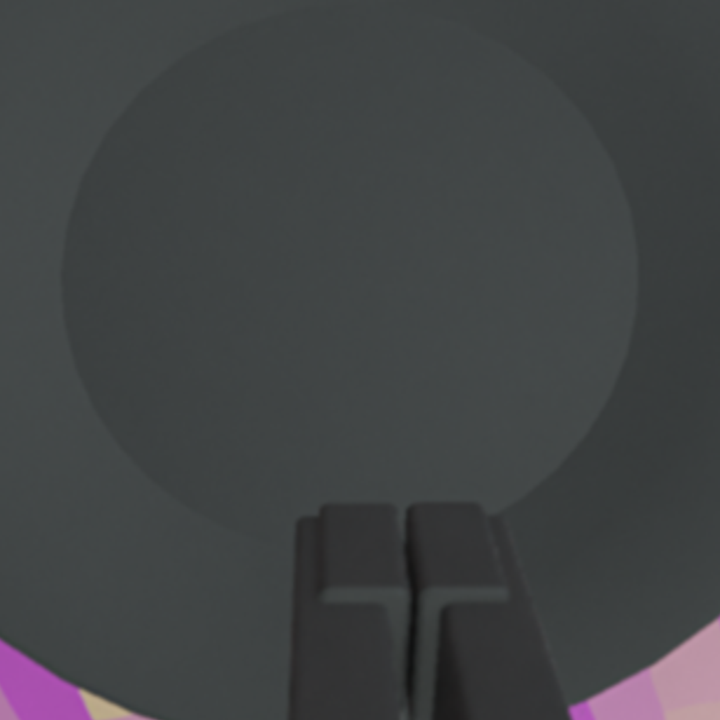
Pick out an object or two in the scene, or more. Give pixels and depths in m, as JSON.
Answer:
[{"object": "plate", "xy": [345, 193], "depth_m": 0.183}]

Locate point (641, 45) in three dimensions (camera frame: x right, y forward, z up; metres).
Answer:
(0.053, 0.169, 0.059)

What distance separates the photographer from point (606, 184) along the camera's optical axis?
0.184m

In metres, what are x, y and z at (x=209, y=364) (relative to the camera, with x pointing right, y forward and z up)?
(-0.034, 0.196, -0.001)

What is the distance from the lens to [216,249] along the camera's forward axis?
186 mm

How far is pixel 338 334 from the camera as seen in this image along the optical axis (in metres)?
0.195

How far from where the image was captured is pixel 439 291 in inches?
7.55

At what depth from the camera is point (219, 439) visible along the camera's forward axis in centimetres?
20.4

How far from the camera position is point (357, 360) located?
0.197 meters

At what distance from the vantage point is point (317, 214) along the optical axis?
184mm

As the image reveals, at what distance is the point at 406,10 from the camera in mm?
170
